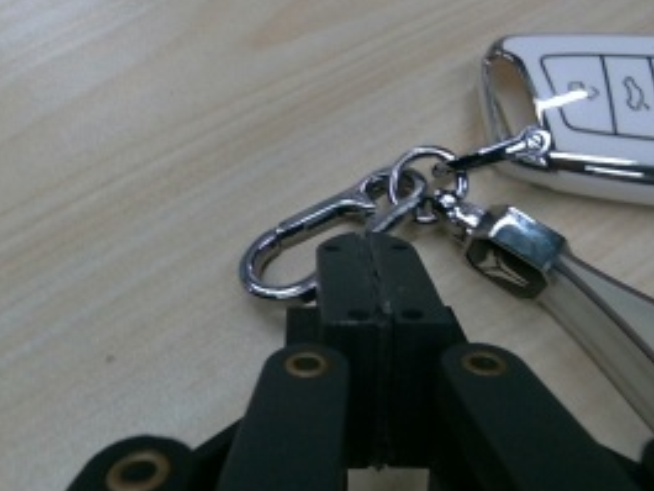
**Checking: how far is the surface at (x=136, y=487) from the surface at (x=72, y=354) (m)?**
0.07 m

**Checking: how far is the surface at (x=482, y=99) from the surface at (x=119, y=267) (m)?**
0.09 m

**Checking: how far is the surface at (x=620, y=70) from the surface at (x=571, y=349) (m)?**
0.06 m

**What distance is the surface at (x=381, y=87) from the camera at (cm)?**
14 cm

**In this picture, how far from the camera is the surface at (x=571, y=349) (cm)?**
11 cm

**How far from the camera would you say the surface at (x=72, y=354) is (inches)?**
4 in

